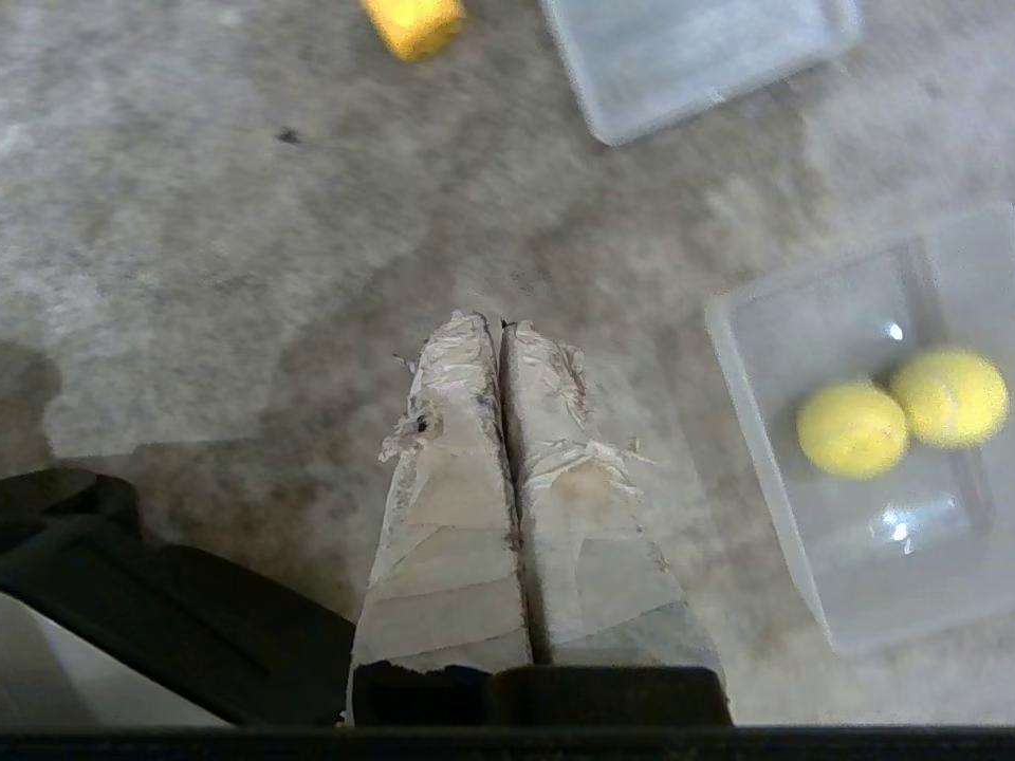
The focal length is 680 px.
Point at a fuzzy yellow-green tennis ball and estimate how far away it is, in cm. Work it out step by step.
Pixel: (947, 387)
Edges: (928, 350), (978, 443)
Size in the image = √((978 − 928)² + (443 − 350)²) = 106 px
True size ≈ 6.8 cm
Depth = focal length × true size ÷ size in the image = 680 × 6.8 ÷ 106 = 43.6 cm
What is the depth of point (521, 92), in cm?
47.6
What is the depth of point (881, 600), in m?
0.496
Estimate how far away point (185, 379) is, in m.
0.533
